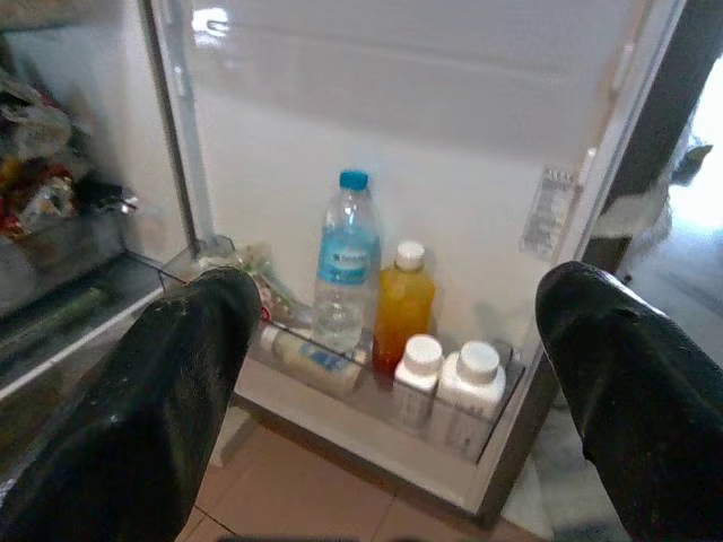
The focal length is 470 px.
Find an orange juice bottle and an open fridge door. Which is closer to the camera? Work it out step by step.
Orange juice bottle: at (403, 305), depth ≈ 50.2 cm
Open fridge door: at (397, 102), depth ≈ 44.9 cm
Compare the depths: 44.9 < 50.2
Closer: open fridge door
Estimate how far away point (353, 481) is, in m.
0.902
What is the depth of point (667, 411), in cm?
6.2
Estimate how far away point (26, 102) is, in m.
0.633
